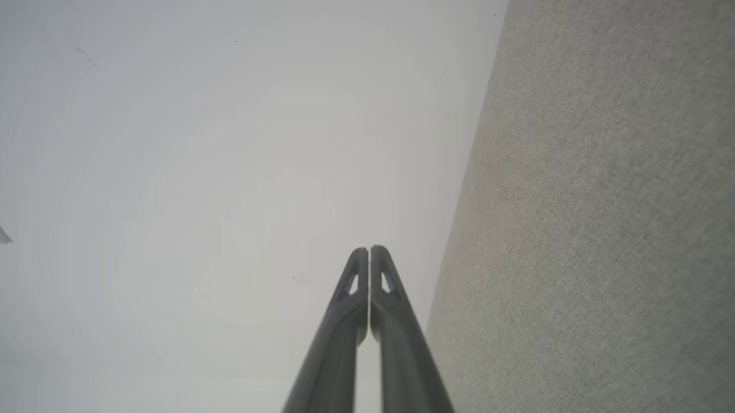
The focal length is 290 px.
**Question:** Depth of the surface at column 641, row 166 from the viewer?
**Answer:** About 13.8 centimetres

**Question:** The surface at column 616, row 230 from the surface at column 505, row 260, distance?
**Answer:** About 12.7 centimetres

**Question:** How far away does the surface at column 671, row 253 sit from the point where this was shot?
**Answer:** About 12.4 centimetres

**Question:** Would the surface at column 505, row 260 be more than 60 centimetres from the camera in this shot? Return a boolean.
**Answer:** False

